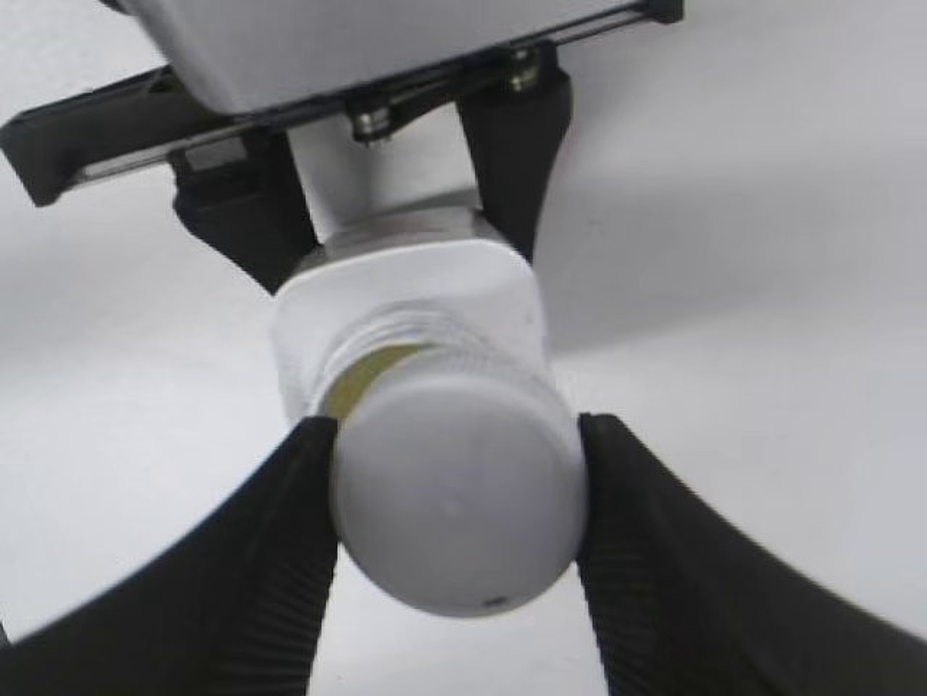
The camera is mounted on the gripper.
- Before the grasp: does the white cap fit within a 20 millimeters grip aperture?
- No.
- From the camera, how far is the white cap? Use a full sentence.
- The distance between the lens and the white cap is 106 millimeters.
